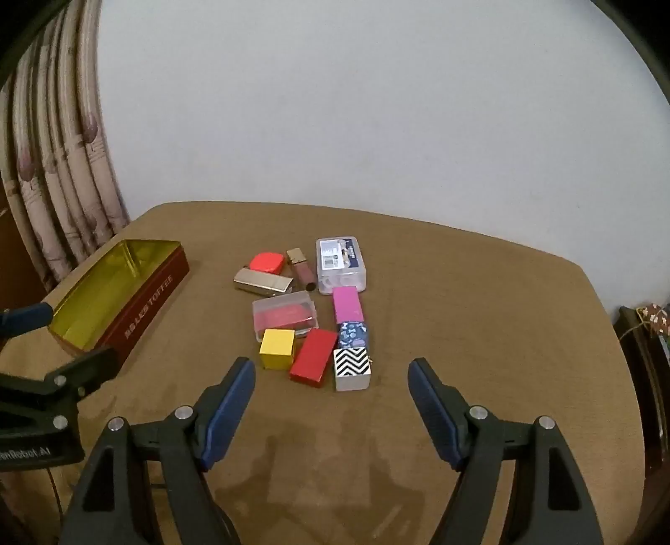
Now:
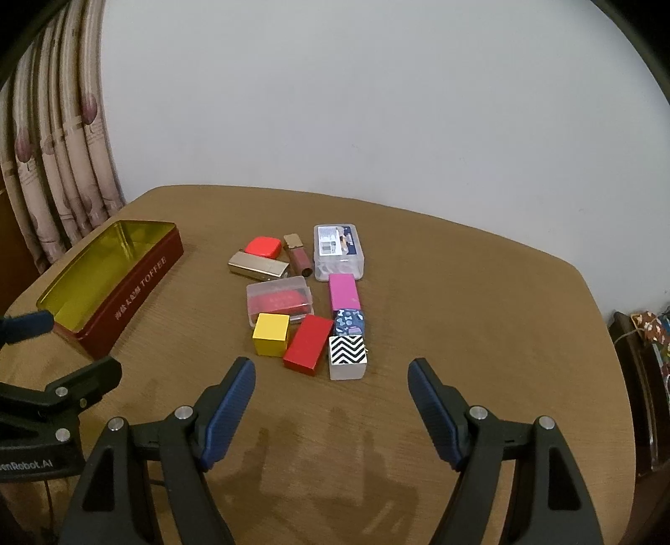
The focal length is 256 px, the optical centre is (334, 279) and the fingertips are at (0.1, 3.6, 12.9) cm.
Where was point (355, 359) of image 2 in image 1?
[359, 371]
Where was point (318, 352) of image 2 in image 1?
[323, 365]
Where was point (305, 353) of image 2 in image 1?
[311, 366]
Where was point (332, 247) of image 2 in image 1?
[334, 260]
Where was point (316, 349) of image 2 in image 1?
[321, 361]
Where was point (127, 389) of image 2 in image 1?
[137, 406]
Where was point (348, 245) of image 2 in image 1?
[350, 257]
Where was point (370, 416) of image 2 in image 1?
[375, 424]
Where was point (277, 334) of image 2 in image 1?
[283, 348]
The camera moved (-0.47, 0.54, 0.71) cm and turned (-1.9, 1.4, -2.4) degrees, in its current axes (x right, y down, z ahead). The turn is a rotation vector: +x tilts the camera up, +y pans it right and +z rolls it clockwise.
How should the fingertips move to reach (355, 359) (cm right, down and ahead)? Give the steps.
In image 1: (359, 371)
Lens distortion: small
With the camera's turn undone = (359, 371) rotated by (1.9, -1.4, 2.4) degrees = (349, 362)
Disparity in x = 349 - 355 = -6 px, too small to triangulate
Depth ~ 20.1 cm
Right of the camera ~ 1.7 cm
Down from the camera ~ 6.5 cm
Offset = (right, down, depth) - fingertips = (1.7, 6.5, 20.1) - (0.1, 3.6, 12.9) = (1.6, 2.9, 7.2) cm
Would the fingertips close on that exact spot? no
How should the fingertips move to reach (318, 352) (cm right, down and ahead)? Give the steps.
In image 1: (323, 365)
Lens distortion: small
With the camera's turn undone = (323, 365) rotated by (1.9, -1.4, 2.4) degrees = (313, 355)
Disparity in x = 313 - 318 = -5 px, too small to triangulate
Depth ~ 21.6 cm
Right of the camera = (x - centre x) * depth / focal length = (318 - 334) * 21.6 / 256 = -1.4 cm
Down from the camera = (y - centre y) * depth / focal length = (352 - 279) * 21.6 / 256 = 6.2 cm
Offset = (right, down, depth) - fingertips = (-1.4, 6.2, 21.6) - (0.1, 3.6, 12.9) = (-1.5, 2.6, 8.7) cm
Would the fingertips close on that exact spot? no
